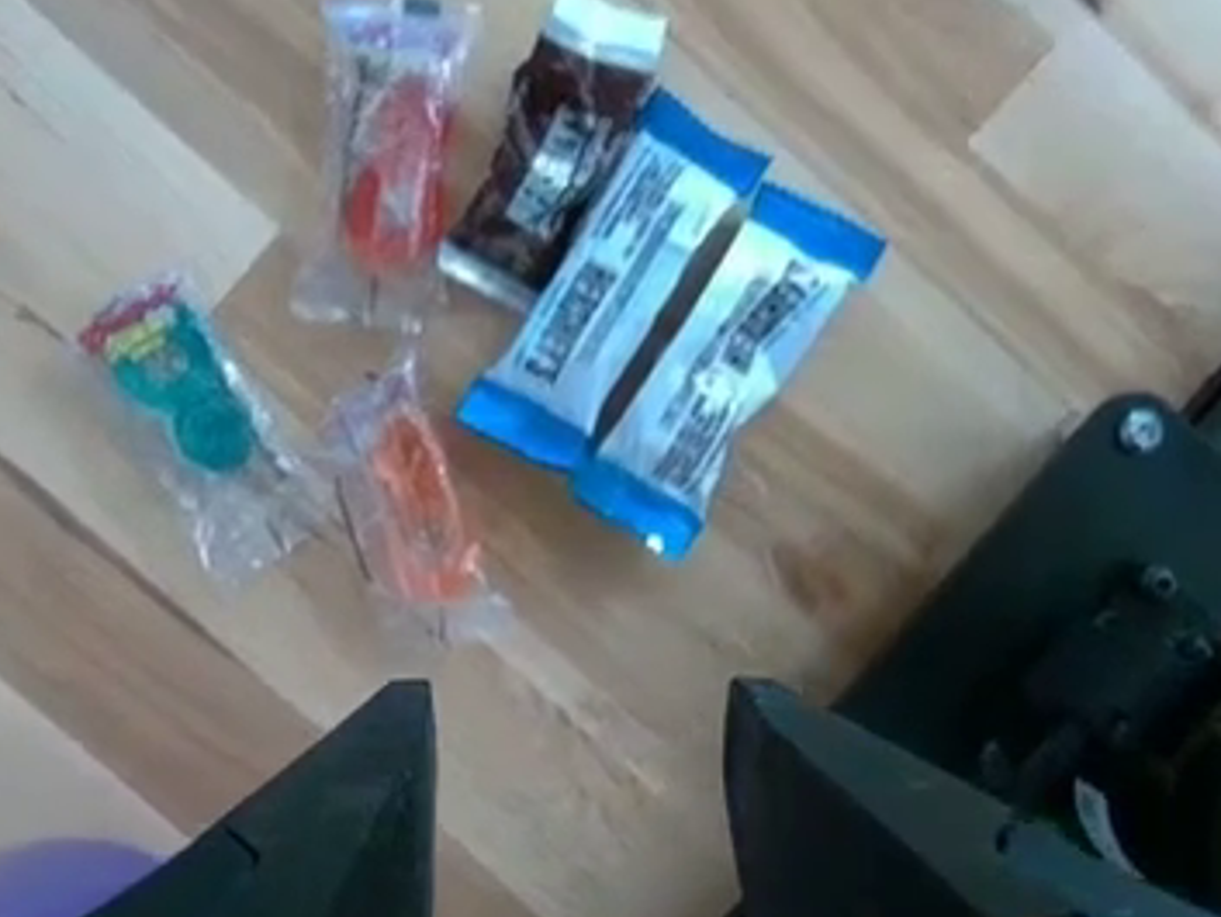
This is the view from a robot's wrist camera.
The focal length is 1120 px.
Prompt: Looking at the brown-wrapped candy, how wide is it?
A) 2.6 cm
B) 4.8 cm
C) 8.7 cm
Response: A)

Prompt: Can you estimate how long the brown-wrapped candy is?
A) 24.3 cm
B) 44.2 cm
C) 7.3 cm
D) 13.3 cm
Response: C)

